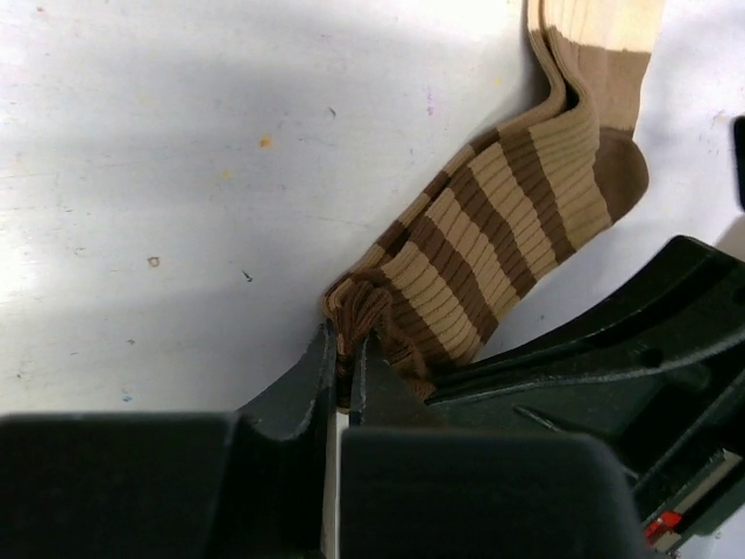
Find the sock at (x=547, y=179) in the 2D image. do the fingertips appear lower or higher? In the 2D image, the fingertips appear lower than the sock at (x=547, y=179).
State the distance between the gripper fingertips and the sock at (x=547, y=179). 10.0 centimeters from the fingertips.
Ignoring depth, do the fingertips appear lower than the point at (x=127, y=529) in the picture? No.
